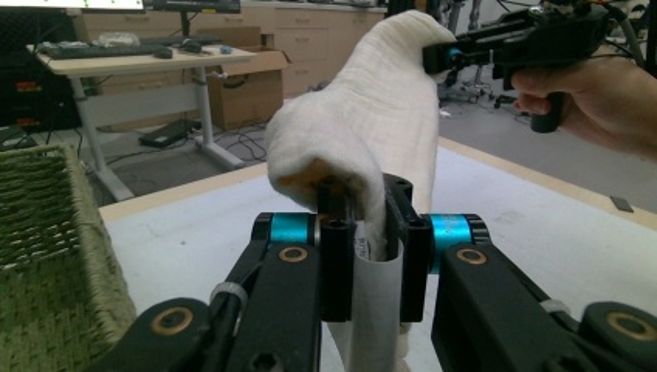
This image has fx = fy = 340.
Pixel [292, 55] — depth, in meters?
=> 2.92 m
Is pixel [577, 53] in front of pixel [490, 121], as seen from the camera?
=> yes
Pixel [85, 213] — depth, in meters?
=> 0.22 m
Which is closer: pixel [645, 189], pixel [335, 19]?
=> pixel [645, 189]
What depth does the camera see pixel [163, 354] at, in meters?
=> 0.05 m
If you stretched a string from pixel [163, 354] straight to pixel [490, 121], how long would it be, in meters?
=> 3.39 m
